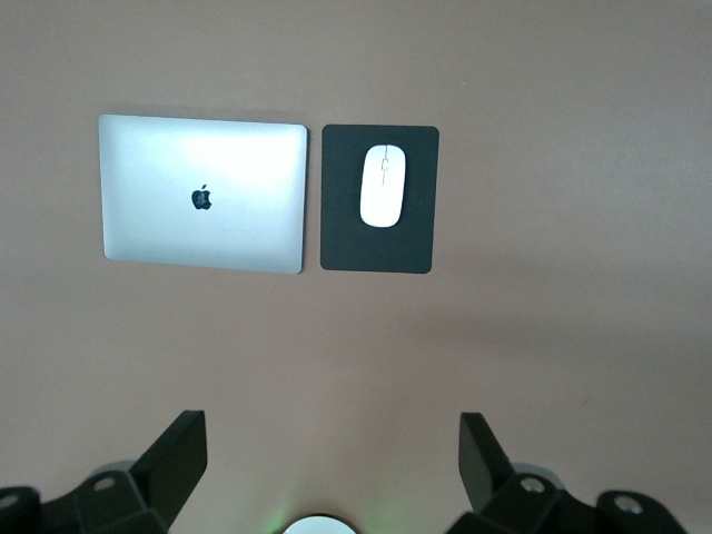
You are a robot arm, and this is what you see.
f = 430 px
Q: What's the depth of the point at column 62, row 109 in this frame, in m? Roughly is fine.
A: About 0.62m
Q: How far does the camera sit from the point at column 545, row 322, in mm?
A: About 641mm
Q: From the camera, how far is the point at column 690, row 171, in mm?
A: About 591mm
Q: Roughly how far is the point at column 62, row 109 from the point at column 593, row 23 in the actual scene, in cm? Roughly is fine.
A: About 74cm
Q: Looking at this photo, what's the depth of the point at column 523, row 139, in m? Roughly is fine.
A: About 0.59m
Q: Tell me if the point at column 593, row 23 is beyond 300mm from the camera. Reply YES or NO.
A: YES
